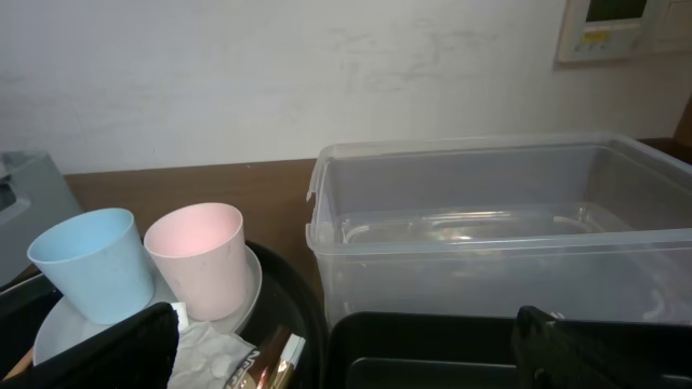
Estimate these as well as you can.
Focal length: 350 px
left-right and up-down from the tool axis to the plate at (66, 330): left by 242 mm, down by 163 mm
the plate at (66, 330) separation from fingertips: 330 mm
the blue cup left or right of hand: left
